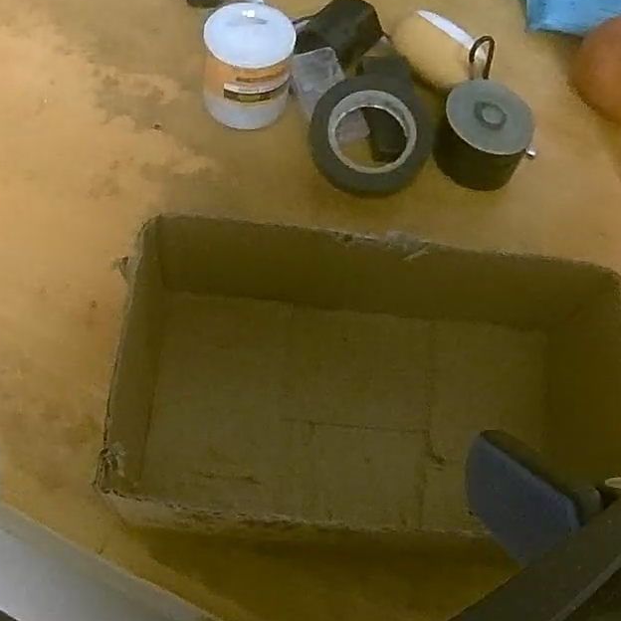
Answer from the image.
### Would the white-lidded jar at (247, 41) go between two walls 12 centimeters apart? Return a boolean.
True

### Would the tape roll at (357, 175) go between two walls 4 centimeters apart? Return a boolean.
False

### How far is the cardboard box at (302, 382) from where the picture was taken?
37 centimeters.

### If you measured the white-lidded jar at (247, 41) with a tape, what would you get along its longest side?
8 centimeters.

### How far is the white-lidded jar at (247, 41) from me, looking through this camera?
41 centimeters.

